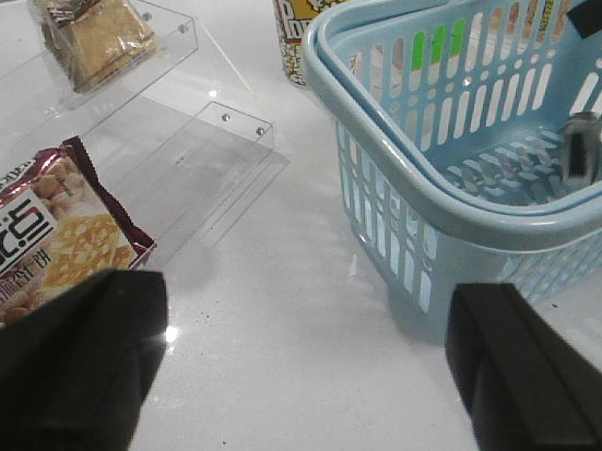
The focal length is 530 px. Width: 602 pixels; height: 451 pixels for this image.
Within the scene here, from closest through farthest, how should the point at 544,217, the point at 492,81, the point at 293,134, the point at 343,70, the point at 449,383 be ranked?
the point at 544,217 → the point at 343,70 → the point at 449,383 → the point at 492,81 → the point at 293,134

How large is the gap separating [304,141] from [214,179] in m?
0.104

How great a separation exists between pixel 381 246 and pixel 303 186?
128mm

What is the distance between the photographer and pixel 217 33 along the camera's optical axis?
70.2 cm

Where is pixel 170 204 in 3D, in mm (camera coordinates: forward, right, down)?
(514, -124, -20)

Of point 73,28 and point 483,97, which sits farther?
point 483,97

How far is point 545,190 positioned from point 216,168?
319 mm

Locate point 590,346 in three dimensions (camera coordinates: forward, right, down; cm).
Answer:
(40.9, 21.8, 9.1)

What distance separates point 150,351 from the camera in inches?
4.04

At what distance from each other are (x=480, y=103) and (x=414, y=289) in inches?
8.31

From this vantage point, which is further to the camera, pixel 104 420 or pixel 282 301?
pixel 282 301

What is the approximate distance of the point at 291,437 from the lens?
377mm

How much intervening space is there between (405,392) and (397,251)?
10.0 cm

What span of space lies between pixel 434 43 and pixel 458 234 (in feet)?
0.737

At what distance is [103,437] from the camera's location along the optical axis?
0.079m

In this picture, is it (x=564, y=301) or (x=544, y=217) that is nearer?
(x=544, y=217)

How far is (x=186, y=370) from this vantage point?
0.409 m

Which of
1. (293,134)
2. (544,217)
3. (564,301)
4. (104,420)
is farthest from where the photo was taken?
(293,134)

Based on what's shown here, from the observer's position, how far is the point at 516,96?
51.1 cm

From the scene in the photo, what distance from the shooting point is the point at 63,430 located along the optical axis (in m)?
0.072

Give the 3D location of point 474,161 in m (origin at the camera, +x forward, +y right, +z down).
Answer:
(0.525, 0.172, -0.064)

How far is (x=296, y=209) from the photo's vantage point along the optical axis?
1.655ft

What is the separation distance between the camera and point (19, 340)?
0.264 ft
